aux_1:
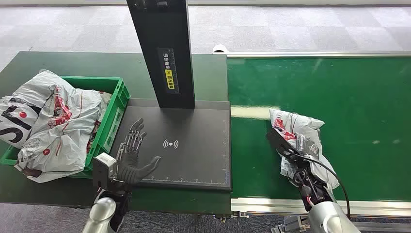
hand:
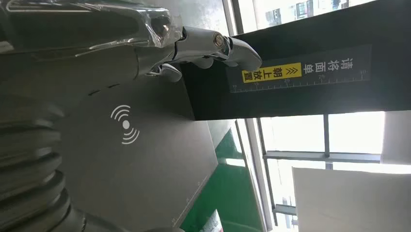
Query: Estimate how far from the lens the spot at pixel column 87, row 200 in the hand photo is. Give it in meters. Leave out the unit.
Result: 0.202
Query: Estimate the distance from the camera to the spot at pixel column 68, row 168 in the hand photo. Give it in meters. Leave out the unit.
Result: 0.188
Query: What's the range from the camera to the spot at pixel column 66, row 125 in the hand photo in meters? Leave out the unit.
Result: 0.189
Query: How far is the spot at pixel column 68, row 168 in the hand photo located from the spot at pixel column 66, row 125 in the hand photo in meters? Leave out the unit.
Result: 0.039
